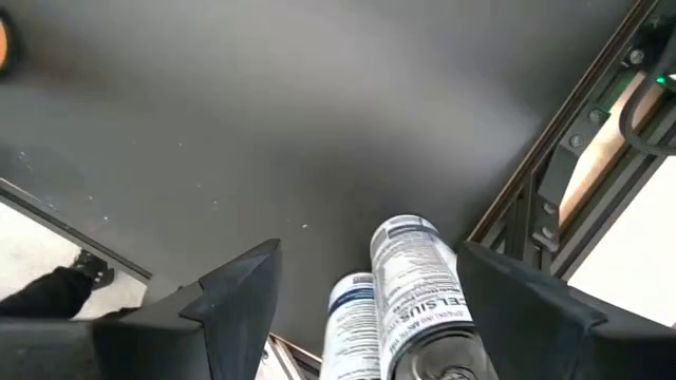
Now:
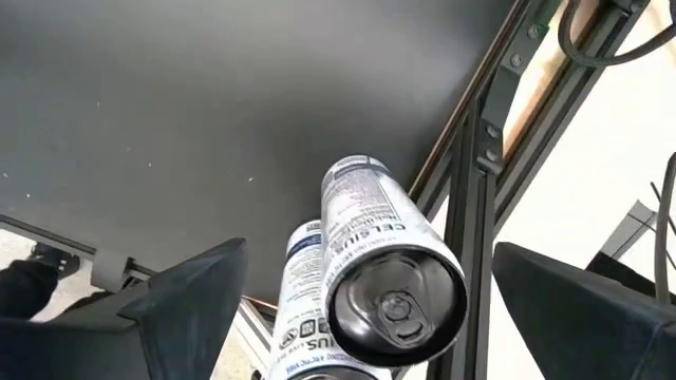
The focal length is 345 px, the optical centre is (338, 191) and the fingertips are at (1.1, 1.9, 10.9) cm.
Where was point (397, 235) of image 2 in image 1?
[464, 311]
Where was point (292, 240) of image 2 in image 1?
[337, 289]
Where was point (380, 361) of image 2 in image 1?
out of view
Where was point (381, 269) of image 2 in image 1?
[446, 343]
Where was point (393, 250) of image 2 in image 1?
[460, 326]
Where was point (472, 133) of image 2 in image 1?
[528, 208]
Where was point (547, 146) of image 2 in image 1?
[601, 229]
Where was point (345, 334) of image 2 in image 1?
out of view
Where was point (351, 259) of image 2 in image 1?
[418, 329]
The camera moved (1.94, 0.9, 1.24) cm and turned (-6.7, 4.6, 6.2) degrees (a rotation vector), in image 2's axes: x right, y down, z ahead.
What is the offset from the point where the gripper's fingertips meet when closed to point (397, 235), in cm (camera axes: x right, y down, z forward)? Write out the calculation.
In image 1: (464, 311)
Lens distortion: small
With the camera's turn undone = (464, 311) rotated by (6.7, -4.6, -6.2) degrees = (440, 253)
Shift in x = 440 - 397 = 43 px
Pixels from centre = 440 - 338 = 102 px
Depth = (focal length · move right - pixels from centre · move ahead) / shift = (345 · 1.94 - 102 · 1.24) / 43 = (669.3 - 126.48) / 43 = 542.82 / 43 = 12.6 cm
Right of the camera = (x - centre x) · depth / focal length = (397 - 338) · 12.6 / 345 = 2.2 cm
Down from the camera = (y - centre y) · depth / focal length = (235 - 191) · 12.6 / 345 = 1.6 cm
From the fingertips = (right, down, depth) - fingertips = (2.2, 1.6, 12.6) - (1.1, 1.9, 10.9) = (1.1, -0.3, 1.7) cm
Is that point where the fingertips would close? no
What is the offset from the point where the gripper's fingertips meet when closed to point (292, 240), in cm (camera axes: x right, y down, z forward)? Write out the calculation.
In image 1: (337, 289)
Lens distortion: small
With the camera's turn undone = (337, 289) rotated by (6.7, -4.6, -6.2) degrees = (318, 248)
Shift in x = 318 - 292 = 26 px
Pixels from centre = 318 - 338 = -20 px
Depth = (focal length · move right - pixels from centre · move ahead) / shift = (345 · 1.94 - (-20) · 1.24) / 26 = (669.3 - (-24.8)) / 26 = 694.1 / 26 = 26.7 cm
Right of the camera = (x - centre x) · depth / focal length = (292 - 338) · 26.7 / 345 = -3.6 cm
Down from the camera = (y - centre y) · depth / focal length = (240 - 191) · 26.7 / 345 = 3.8 cm
From the fingertips = (right, down, depth) - fingertips = (-3.6, 3.8, 26.7) - (1.1, 1.9, 10.9) = (-4.7, 1.9, 15.8) cm
Is that point where the fingertips would close? no
